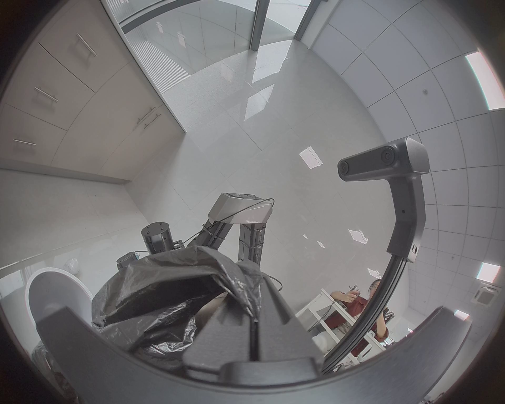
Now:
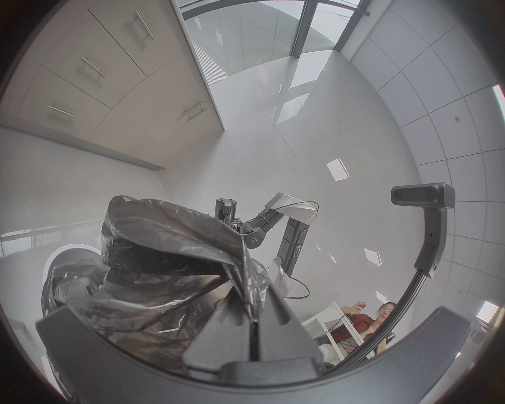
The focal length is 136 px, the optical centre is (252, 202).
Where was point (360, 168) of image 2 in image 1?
[330, 152]
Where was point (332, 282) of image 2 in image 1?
[319, 269]
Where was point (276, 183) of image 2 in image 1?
[244, 180]
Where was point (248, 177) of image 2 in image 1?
[215, 177]
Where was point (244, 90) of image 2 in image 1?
[202, 89]
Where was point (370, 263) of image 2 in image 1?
[356, 243]
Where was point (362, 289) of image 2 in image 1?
[351, 271]
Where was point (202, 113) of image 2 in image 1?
[158, 119]
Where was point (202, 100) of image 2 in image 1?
[155, 106]
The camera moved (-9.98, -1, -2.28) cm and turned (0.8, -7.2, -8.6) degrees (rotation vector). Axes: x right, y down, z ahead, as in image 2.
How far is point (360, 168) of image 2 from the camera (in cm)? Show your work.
Match in image 1: (330, 152)
Lens distortion: too large to triangulate
Estimated depth ≈ 116.5 cm
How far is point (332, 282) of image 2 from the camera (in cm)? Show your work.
Match in image 1: (319, 269)
Lens distortion: too large to triangulate
Estimated depth ≈ 121.2 cm
